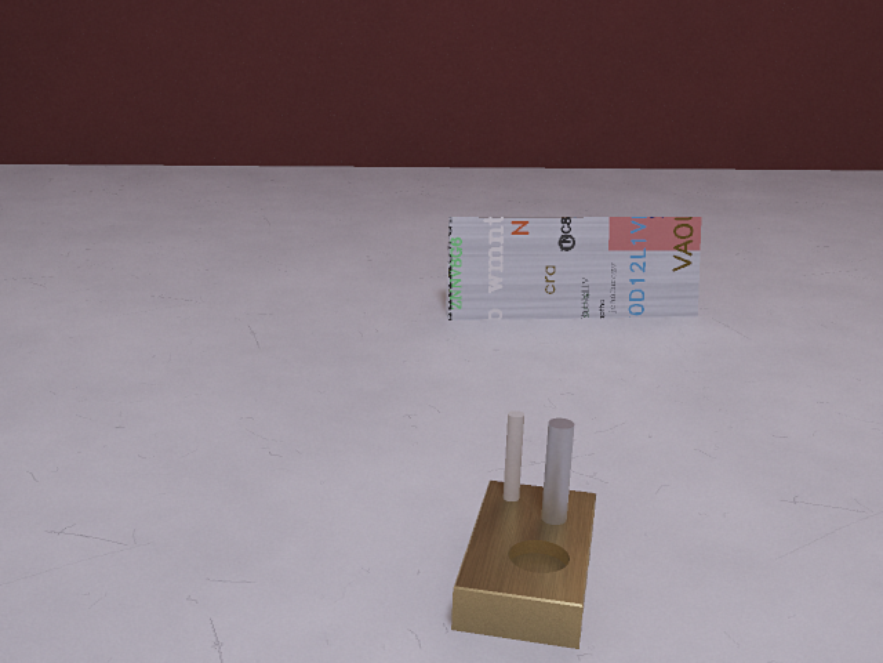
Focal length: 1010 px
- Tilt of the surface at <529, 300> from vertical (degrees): 12
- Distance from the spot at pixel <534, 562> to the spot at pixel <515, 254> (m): 0.25
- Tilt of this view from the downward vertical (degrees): 71
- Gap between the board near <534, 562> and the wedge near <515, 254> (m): 0.20
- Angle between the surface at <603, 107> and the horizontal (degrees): 90
